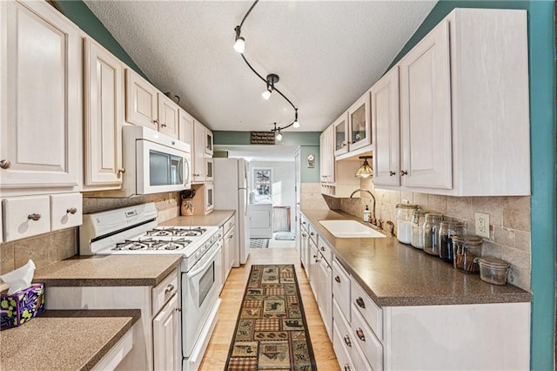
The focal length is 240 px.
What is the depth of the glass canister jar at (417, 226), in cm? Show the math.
Edges: (418, 208), (416, 248)
True span ≈ 27.8 cm
Span in the image = √((418 - 416)² + (248 - 208)²) = 40 px
Depth = focal length × true span / span in the image = 240 × 27.8 / 40 = 166.8 cm
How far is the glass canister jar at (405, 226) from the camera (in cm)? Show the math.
Edges: (408, 203), (399, 242)
True span ≈ 30.3 cm
Span in the image = √((408 - 399)² + (242 - 203)²) = 40 px
Depth = focal length × true span / span in the image = 240 × 30.3 / 40 = 181.8 cm
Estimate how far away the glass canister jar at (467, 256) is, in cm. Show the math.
Edges: (467, 234), (467, 272)
True span ≈ 19.8 cm
Span in the image = 272 - 234 = 38 px
Depth = focal length × true span / span in the image = 240 × 19.8 / 38 = 125.1 cm
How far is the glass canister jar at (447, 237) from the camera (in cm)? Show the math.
Edges: (457, 220), (442, 259)
True span ≈ 24.1 cm
Span in the image = √((457 - 442)² + (259 - 220)²) = 42 px
Depth = focal length × true span / span in the image = 240 × 24.1 / 42 = 137.7 cm
